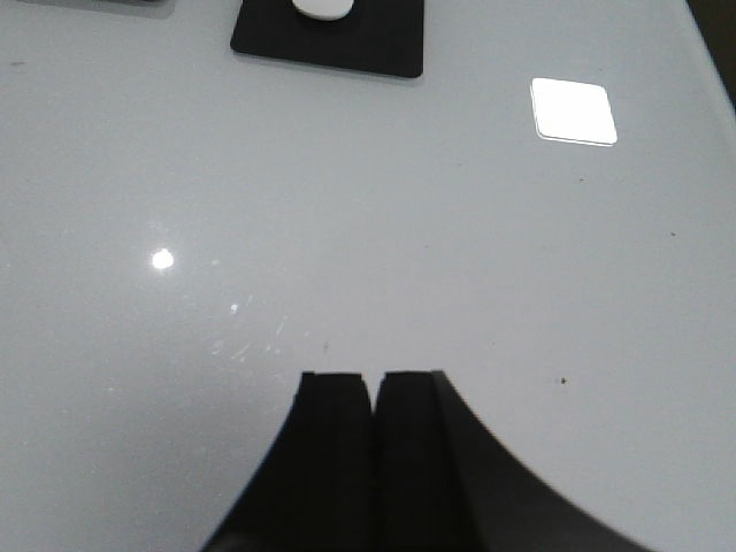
Pick the nearer of point column 223, row 155 and point column 23, row 298. -> Point column 23, row 298 is closer to the camera.
From this vantage point, how far off is point column 245, row 386? -> It's 13.0 inches away.
What margin of depth does point column 363, row 38 have over point column 539, row 449? -> Point column 363, row 38 is 6.7 inches farther back.
Depth of point column 160, row 300 from the viewer? -> The camera is 13.9 inches from point column 160, row 300.
I'd like the distance from the camera to point column 283, row 395. -> 13.0 inches from the camera.
